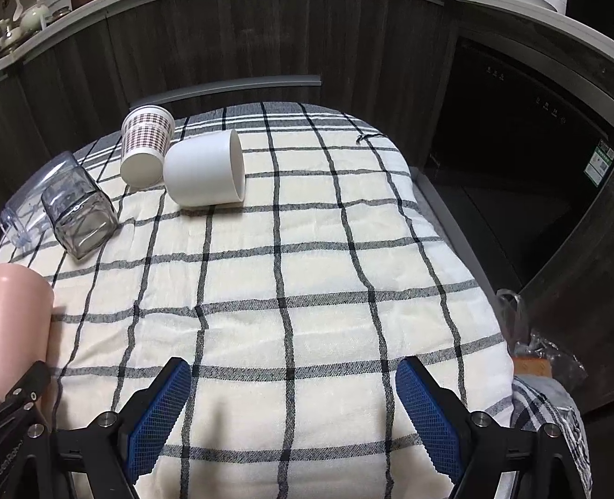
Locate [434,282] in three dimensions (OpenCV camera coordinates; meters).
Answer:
(0.101, 0.024, 0.209)

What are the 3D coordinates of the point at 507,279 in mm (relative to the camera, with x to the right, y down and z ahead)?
(524, 59, 603)

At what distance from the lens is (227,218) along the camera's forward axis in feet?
0.82

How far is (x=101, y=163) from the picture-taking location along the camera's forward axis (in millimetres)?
335

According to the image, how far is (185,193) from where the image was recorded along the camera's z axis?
227 millimetres

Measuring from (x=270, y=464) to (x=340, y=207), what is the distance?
21.6cm

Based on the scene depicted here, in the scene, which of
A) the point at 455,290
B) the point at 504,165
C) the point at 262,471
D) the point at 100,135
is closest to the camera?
the point at 262,471

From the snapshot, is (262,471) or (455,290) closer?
(262,471)

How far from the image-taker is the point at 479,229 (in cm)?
71.8

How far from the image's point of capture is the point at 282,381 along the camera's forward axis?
0.16 m

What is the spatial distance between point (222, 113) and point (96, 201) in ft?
0.91

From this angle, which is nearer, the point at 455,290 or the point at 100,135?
the point at 455,290

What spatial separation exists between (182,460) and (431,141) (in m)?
1.08

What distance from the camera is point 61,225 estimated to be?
0.592 feet

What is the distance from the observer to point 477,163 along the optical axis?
68.5 cm

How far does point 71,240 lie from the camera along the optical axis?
0.634 feet

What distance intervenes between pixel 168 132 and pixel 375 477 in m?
0.39

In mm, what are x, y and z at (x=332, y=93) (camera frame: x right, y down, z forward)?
(84, -492, 797)

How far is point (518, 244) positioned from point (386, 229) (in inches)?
21.72

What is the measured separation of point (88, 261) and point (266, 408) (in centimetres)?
21.7

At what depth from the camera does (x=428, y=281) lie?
20.9 cm

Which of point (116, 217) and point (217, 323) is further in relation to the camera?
point (116, 217)

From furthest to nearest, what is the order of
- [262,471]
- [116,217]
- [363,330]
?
1. [116,217]
2. [363,330]
3. [262,471]
